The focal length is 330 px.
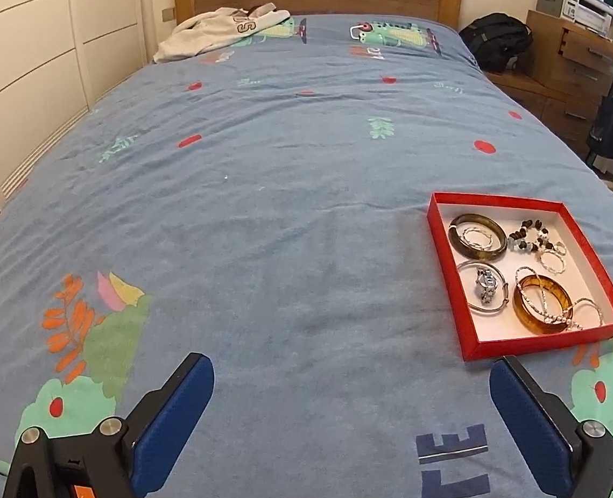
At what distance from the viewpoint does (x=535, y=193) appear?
0.427m

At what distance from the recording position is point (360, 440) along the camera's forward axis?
0.733 feet

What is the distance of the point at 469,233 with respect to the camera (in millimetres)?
369

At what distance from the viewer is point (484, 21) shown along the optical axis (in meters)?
1.277

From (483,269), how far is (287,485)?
29.3cm

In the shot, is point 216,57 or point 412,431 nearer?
point 412,431

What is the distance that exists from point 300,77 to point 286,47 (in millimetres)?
422

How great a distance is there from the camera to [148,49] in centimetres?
162.6

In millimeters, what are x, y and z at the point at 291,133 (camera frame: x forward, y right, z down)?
(561, -30, -204)

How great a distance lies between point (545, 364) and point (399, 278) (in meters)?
0.176

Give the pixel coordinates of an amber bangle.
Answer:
(542, 305)

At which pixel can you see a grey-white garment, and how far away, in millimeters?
(221, 29), 1176 millimeters

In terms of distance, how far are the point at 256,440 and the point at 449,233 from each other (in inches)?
11.99

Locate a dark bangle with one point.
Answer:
(477,236)

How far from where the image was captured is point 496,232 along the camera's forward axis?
0.367m

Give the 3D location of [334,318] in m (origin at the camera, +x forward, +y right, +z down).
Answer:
(0.302, 0.025, 0.064)

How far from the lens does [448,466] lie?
7.80 inches

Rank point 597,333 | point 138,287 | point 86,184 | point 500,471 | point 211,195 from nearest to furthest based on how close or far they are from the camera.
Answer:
point 500,471 → point 597,333 → point 138,287 → point 211,195 → point 86,184

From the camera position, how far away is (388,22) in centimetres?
118.7

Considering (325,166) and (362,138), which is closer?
(325,166)

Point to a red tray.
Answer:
[474,320]
